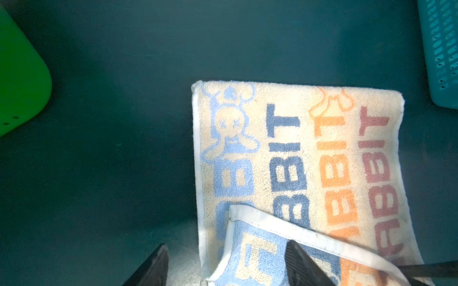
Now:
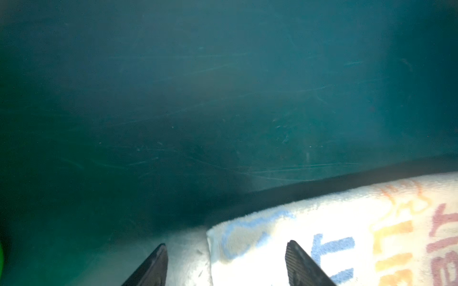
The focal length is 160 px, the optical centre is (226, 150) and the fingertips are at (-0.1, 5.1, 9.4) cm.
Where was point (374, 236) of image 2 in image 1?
[313, 120]
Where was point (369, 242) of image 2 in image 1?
[310, 124]
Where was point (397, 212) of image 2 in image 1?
[328, 102]
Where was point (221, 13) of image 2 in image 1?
out of view
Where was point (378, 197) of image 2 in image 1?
[313, 88]
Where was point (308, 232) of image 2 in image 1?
[264, 100]
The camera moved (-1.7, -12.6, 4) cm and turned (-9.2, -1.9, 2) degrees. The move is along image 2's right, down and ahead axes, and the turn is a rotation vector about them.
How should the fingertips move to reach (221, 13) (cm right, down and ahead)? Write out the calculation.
Match in image 1: out of view, so can't triangulate
Depth ≈ 11.8 cm
Right of the camera ≈ -0.4 cm
Down from the camera ≈ -9.4 cm
Offset = (right, down, depth) − fingertips = (-0.4, -9.4, 11.8) − (-0.1, 5.1, 9.4) = (-0.3, -14.5, 2.4) cm
Would closing now pinch that exact spot? no
